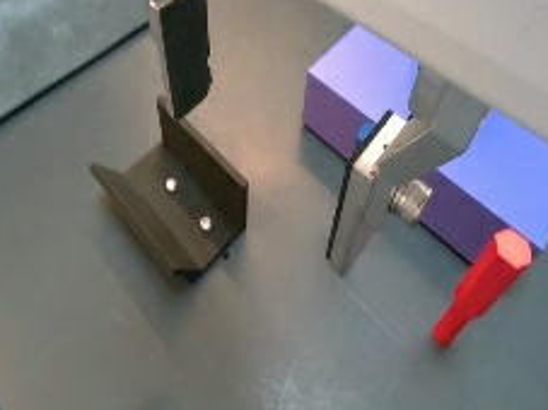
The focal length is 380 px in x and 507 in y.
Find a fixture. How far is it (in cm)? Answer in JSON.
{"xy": [175, 203], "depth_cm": 36.1}
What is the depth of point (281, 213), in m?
0.36
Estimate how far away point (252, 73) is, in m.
0.45
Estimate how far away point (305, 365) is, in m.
0.30
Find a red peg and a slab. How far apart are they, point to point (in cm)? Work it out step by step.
Red peg: pixel (484, 290), depth ≈ 24.6 cm
Slab: pixel (353, 92), depth ≈ 35.7 cm
Gap across the image ≈ 14.1 cm
Depth gap = 35.7 − 24.6 = 11.1 cm
Distance = √(gap across the image² + depth gap²) = √(14.1² + 11.1²) = 17.9 cm
